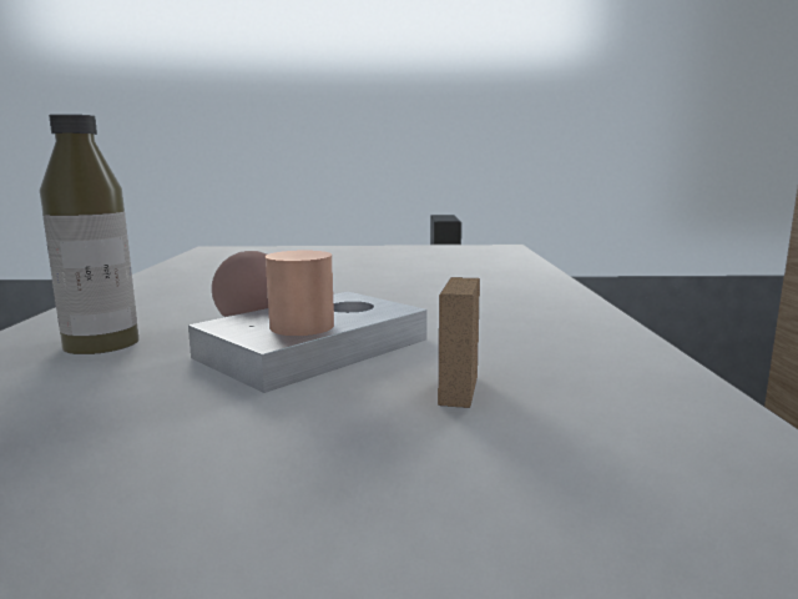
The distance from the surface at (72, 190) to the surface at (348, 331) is 22.0 centimetres.
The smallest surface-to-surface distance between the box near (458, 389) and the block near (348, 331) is 6.5 centimetres.
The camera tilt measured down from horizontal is 13°.
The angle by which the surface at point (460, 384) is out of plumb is 0°.
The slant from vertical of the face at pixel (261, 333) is 90°.
